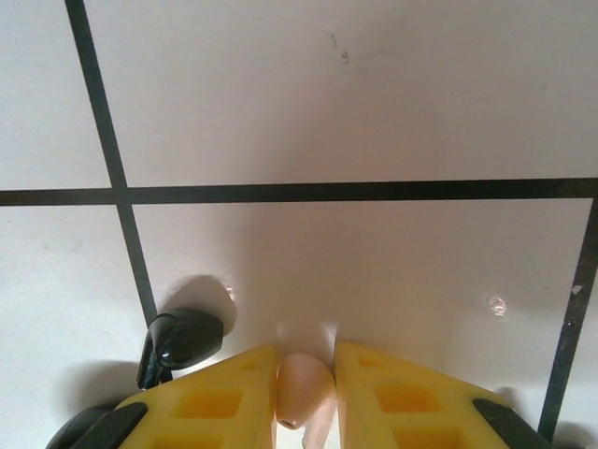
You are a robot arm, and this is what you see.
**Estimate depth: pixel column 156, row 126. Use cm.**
roughly 7.7 cm

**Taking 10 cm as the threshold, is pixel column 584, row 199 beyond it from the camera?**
no

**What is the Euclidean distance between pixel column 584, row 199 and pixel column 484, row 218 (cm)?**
roughly 1.8 cm

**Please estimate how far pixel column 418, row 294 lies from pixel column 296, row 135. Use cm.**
roughly 4.4 cm

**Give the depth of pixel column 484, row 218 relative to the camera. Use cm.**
roughly 7.4 cm

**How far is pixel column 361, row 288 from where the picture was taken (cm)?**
roughly 8.4 cm

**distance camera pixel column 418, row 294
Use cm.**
roughly 8.3 cm

